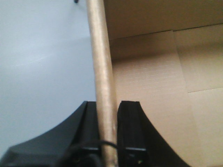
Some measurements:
> Can you tell how far the open brown corrugated cardboard box located at x=150, y=80 is from the camera? Tell me briefly.
The camera is 32 centimetres from the open brown corrugated cardboard box located at x=150, y=80.
> Depth of the spot at x=141, y=121 from the viewer? Tell me briefly.
Somewhere near 9 centimetres.
> what depth is the spot at x=91, y=27 at
Tell me briefly.
11 centimetres or so.
> Depth comparison between the spot at x=104, y=152 and the spot at x=167, y=53: which is farther? Tell me briefly.
That would be the spot at x=167, y=53.
> How far do you reckon the open brown corrugated cardboard box located at x=150, y=80 is from the spot at x=141, y=121? Tell me briefly.
Approximately 23 centimetres.
